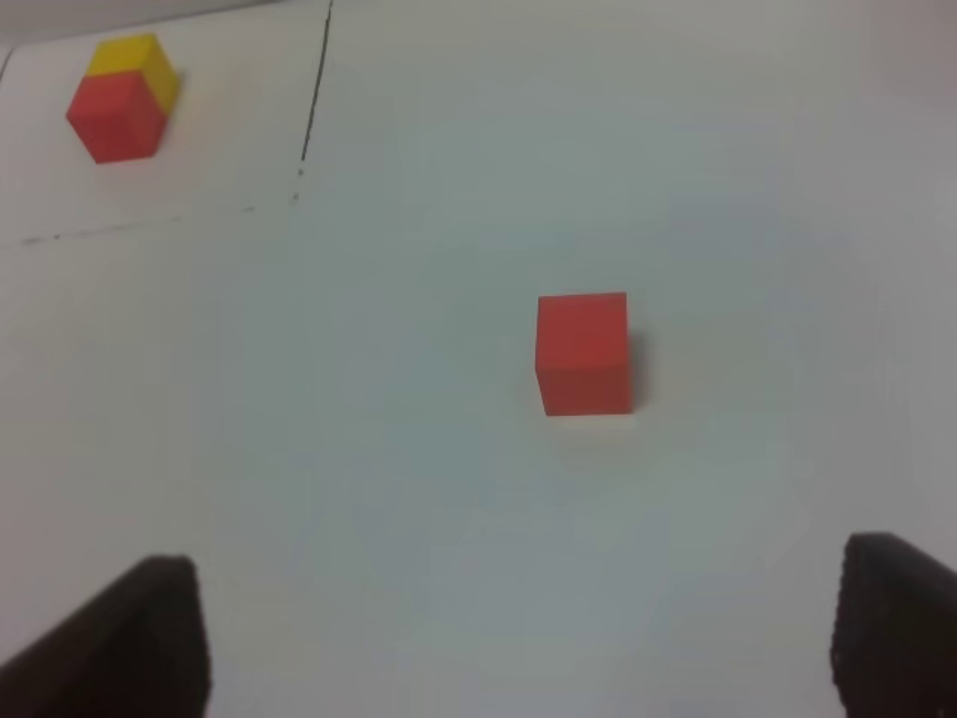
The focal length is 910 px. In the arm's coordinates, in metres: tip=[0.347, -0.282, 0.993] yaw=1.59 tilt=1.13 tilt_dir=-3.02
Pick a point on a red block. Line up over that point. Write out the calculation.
Red block: at (583, 355)
Spot straight below the gripper: below the picture
Offset right in the picture ~ 0.012 m
Offset up in the picture ~ 0.205 m
Picture right, in the arm's axes = (cos(yaw), sin(yaw)) = (cos(1.59), sin(1.59)) = (-0.019, 1.000)
Picture up, in the arm's axes = (-sin(yaw), cos(yaw)) = (-1.000, -0.019)
Move = offset right * picture right + offset up * picture up = 0.012 * (-0.019, 1.000) + 0.205 * (-1.000, -0.019) = (-0.205, 0.008) m
Goal = tip + move = (0.347, -0.282) + (-0.205, 0.008) = (0.142, -0.274) m
Distance to move = sqrt((-0.205)**2 + 0.008**2) = 0.205 m
Already lined up (within 0.02 m)? 0.205 >= 0.02, so no
